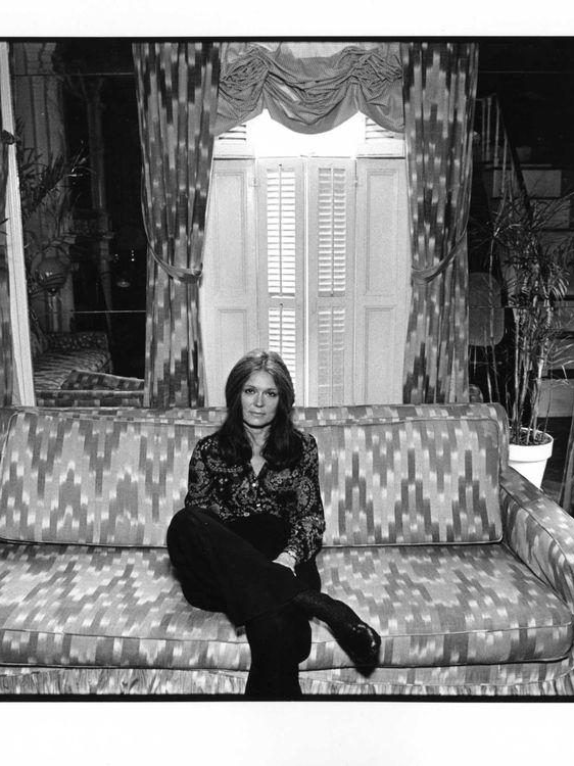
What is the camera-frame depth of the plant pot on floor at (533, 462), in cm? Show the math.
Opposite edges: (548, 433), (533, 484)
True size across the line of sight ≈ 21.3 cm
Size in the image = √((548 - 533)² + (484 - 433)²) = 53 px
Focal length ≈ 790 px
Distance from the camera = focal length × true size / size in the image = 790 × 21.3 / 53 = 317.5 cm
